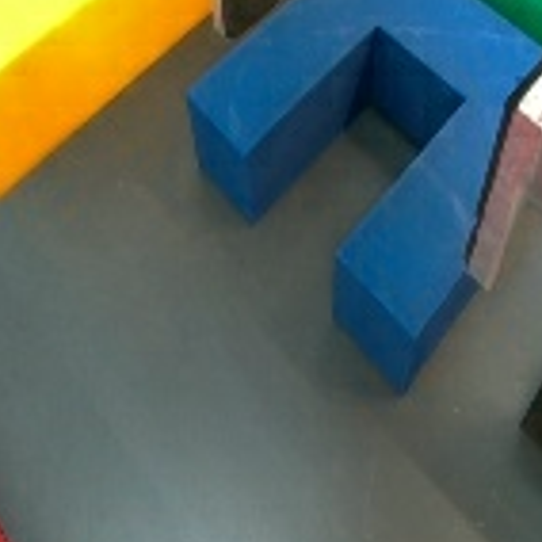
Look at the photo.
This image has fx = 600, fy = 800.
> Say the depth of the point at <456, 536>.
16.9cm
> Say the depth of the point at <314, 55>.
20.7cm
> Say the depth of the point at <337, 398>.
18.8cm
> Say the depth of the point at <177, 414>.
19.0cm
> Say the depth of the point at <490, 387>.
18.6cm
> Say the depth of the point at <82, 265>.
21.4cm
